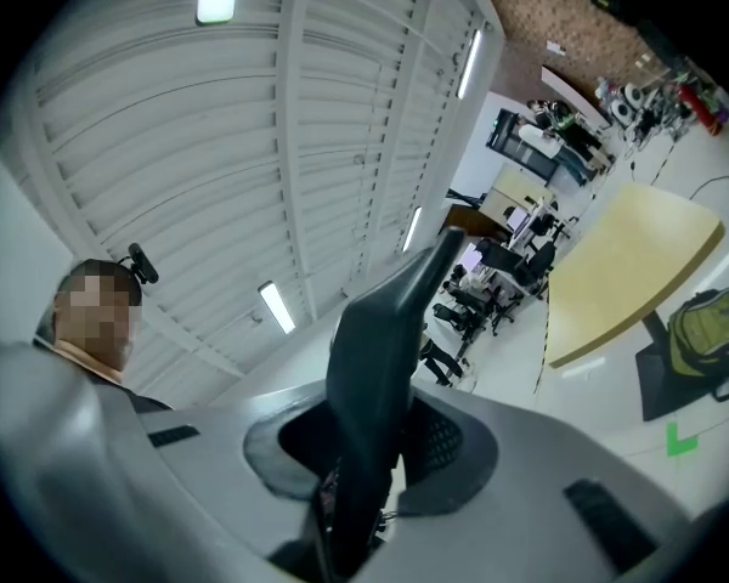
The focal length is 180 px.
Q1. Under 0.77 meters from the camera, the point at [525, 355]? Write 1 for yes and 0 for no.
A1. 0

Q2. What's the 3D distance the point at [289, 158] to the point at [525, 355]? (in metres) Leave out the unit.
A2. 2.98

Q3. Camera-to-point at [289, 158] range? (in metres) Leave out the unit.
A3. 1.30

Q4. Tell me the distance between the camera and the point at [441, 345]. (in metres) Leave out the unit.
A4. 3.57

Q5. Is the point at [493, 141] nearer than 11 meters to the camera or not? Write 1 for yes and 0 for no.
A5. 1

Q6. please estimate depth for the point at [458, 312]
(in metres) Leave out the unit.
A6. 3.56

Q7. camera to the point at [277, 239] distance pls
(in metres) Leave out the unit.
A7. 2.03

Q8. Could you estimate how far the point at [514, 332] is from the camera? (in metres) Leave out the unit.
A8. 2.07

